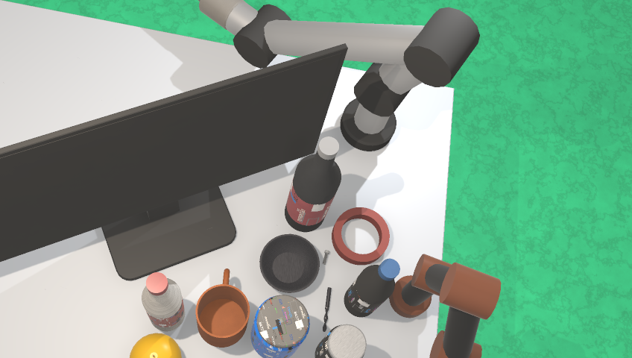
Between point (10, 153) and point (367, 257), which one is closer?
point (10, 153)

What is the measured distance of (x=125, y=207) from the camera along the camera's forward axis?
1093 millimetres

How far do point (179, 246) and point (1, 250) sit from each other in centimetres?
29.3

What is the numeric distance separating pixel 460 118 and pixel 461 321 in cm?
130.9

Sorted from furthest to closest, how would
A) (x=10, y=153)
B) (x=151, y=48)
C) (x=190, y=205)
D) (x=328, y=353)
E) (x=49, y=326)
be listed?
(x=151, y=48)
(x=190, y=205)
(x=49, y=326)
(x=328, y=353)
(x=10, y=153)

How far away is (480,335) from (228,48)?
1.05m

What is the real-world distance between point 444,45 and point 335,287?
0.48 meters

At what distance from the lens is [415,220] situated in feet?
4.28

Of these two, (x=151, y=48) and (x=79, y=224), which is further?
(x=151, y=48)

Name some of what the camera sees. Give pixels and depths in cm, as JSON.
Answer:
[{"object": "bottle", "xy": [314, 187], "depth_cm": 108.1}, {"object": "bowl", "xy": [289, 263], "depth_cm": 123.6}, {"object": "monitor", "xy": [163, 165], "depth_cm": 100.8}]

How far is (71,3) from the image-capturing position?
6.820 feet

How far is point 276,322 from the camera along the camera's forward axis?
105.0cm

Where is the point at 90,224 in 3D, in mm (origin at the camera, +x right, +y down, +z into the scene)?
(-361, 72, 1095)

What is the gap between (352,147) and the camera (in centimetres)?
134.5

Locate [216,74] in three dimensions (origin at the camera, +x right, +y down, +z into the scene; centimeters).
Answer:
(-19.9, -20.9, 136.5)

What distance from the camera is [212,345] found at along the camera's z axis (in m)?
1.17

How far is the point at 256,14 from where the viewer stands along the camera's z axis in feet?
4.21

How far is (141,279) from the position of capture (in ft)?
3.92
